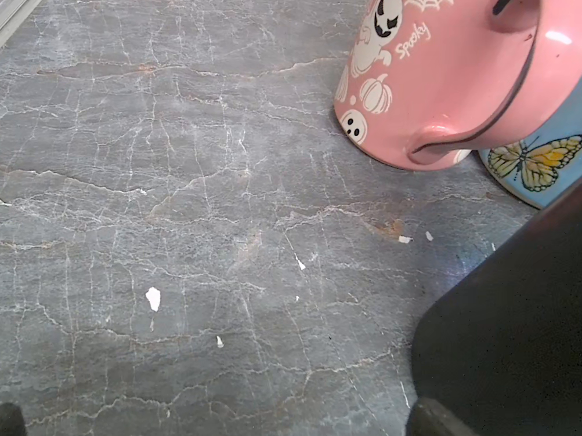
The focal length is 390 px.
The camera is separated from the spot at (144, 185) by 197 millimetres.
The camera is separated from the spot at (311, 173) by 228 millimetres.
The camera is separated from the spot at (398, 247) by 213 millimetres.
